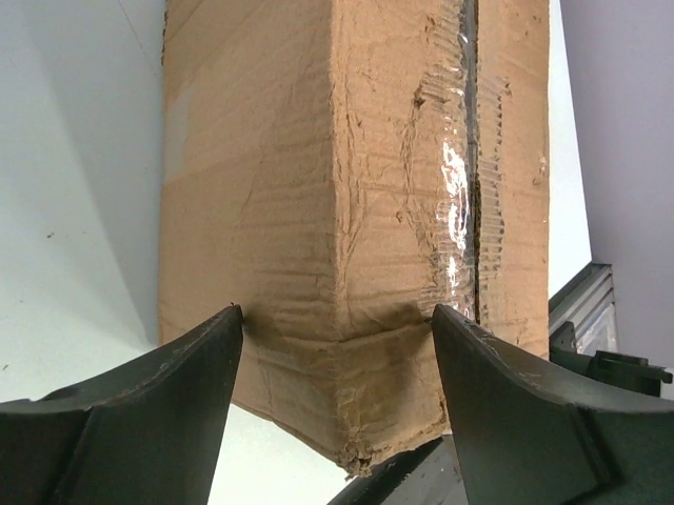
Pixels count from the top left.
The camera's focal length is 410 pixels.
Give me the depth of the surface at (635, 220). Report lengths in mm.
706 mm.
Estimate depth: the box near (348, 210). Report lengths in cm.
12.0 cm.
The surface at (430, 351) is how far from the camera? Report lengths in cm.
14.6 cm.
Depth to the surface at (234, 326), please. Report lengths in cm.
13.5 cm.
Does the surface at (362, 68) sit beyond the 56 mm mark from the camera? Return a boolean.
True
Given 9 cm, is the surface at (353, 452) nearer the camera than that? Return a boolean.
False
